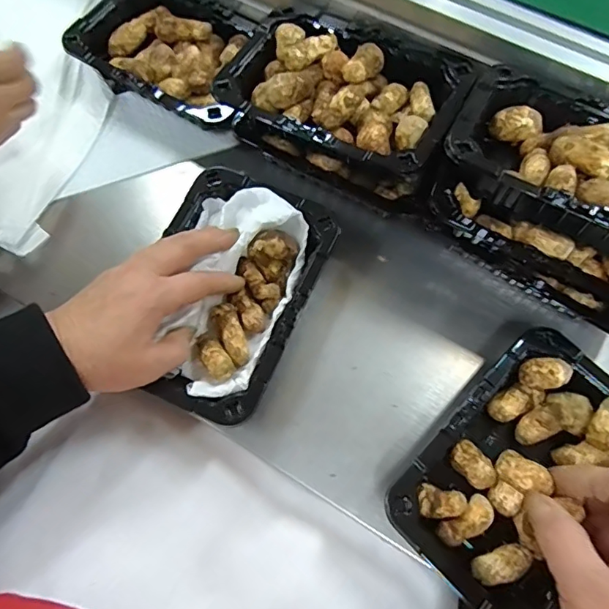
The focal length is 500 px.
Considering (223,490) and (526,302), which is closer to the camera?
(223,490)

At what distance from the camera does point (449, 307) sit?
0.427m

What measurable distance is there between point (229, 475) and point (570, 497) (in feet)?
0.791

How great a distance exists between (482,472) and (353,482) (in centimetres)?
9.2

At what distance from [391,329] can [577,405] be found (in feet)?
0.481

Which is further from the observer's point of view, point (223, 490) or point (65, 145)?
point (65, 145)

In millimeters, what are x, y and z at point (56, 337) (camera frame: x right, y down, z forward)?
(-162, 21, 323)

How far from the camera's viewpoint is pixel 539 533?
0.267 meters

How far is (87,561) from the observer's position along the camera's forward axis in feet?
1.133

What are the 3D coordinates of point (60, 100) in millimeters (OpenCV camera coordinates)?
(-237, -198, 481)

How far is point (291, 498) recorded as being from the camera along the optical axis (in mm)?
397

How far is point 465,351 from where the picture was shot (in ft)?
1.355

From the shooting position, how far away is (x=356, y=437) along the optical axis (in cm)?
38.2

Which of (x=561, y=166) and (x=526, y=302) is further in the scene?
(x=526, y=302)

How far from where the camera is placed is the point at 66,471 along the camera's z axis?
373mm

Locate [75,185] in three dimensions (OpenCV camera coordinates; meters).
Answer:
(-0.206, -0.107, 0.446)

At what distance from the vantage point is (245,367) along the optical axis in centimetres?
36.6

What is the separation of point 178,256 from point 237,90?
15.8cm

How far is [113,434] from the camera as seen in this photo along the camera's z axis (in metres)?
0.392

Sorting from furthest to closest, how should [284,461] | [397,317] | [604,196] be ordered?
1. [397,317]
2. [284,461]
3. [604,196]

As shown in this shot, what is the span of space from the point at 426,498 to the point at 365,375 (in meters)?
0.101

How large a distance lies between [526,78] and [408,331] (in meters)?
0.213

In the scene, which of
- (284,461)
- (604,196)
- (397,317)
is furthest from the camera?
(397,317)
